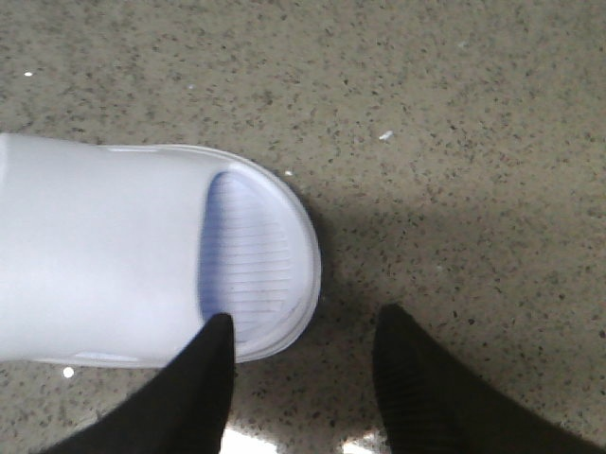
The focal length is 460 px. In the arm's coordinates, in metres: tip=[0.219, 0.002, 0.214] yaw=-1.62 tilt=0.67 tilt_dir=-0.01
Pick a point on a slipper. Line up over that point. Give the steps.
Slipper: at (152, 256)
Where the gripper would land: (316, 353)
Gap right in the image ~ -0.060 m
Gap up in the image ~ 0.036 m
Image right, in the arm's axes = (cos(yaw), sin(yaw)) = (cos(-1.62), sin(-1.62)) = (-0.049, -0.999)
Image up, in the arm's axes = (-sin(yaw), cos(yaw)) = (0.999, -0.049)
Move = gap right * image right + gap up * image up = -0.060 * (-0.049, -0.999) + 0.036 * (0.999, -0.049) = (0.039, 0.058) m
Goal = tip + move = (0.219, 0.002) + (0.039, 0.058) = (0.258, 0.060) m
Length of the move = sqrt(0.039**2 + 0.058**2) = 0.070 m
Lined up before the move (within 0.02 m)? 0.070 >= 0.02, so no
